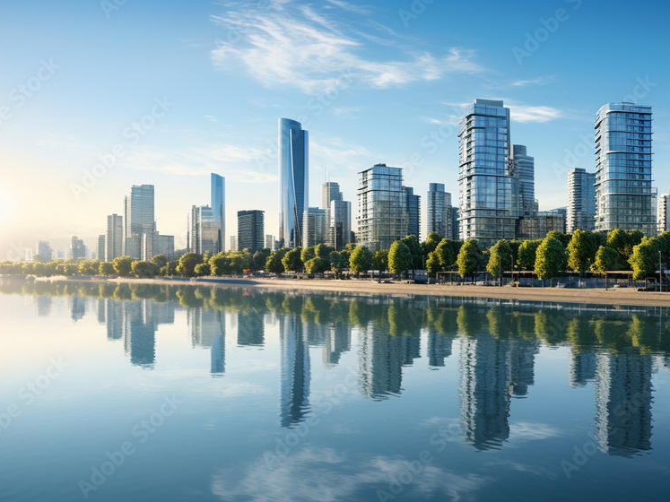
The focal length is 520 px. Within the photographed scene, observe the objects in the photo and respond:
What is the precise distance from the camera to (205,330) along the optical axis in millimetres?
63054

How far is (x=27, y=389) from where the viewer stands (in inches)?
1314

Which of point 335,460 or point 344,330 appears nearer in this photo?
point 335,460

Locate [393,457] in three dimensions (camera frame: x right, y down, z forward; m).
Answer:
(2.36, 8.32, 20.85)

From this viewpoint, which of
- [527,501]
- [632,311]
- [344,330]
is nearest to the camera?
[527,501]

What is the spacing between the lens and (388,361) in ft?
135

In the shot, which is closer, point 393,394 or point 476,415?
point 476,415

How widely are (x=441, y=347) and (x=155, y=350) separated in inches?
1032

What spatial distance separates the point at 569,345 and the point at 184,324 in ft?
155

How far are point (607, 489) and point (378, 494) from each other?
25.7 feet

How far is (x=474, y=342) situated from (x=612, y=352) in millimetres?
11757

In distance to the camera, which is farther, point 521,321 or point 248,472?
point 521,321

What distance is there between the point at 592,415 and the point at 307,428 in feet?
46.8

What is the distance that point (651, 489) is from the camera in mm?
17265

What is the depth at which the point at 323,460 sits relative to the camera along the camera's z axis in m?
20.9

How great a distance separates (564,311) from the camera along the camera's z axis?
75.9m

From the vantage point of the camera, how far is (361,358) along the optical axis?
141 feet

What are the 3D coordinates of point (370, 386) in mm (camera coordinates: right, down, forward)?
(2317, 8711, 33236)

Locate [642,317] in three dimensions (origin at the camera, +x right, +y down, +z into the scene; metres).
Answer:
(39.97, 8.73, 65.96)

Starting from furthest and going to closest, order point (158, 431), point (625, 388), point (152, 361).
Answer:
1. point (152, 361)
2. point (625, 388)
3. point (158, 431)

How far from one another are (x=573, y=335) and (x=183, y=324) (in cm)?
4761

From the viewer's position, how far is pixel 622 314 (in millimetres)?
70538

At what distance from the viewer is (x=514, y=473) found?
19.0 metres
